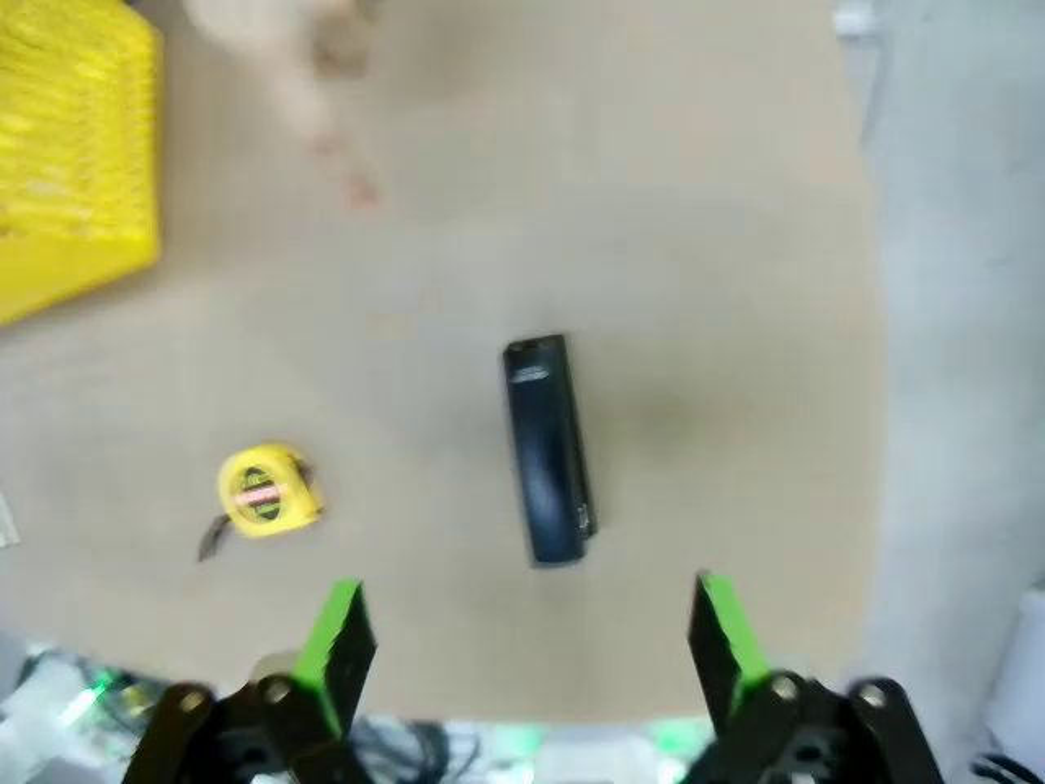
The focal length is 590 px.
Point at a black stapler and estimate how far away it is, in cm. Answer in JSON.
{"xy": [547, 449], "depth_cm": 29.2}
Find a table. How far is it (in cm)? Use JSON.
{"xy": [719, 245], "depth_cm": 30.1}
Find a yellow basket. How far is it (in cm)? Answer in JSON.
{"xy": [74, 147], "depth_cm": 24.3}
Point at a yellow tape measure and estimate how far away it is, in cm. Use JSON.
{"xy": [263, 495], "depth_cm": 35.3}
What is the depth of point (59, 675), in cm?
64.2
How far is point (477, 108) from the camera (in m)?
0.305
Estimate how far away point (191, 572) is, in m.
0.406
